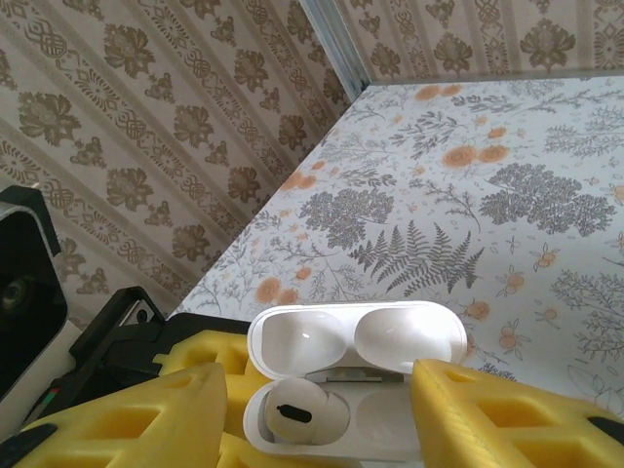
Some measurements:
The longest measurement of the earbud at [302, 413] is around 0.021m.
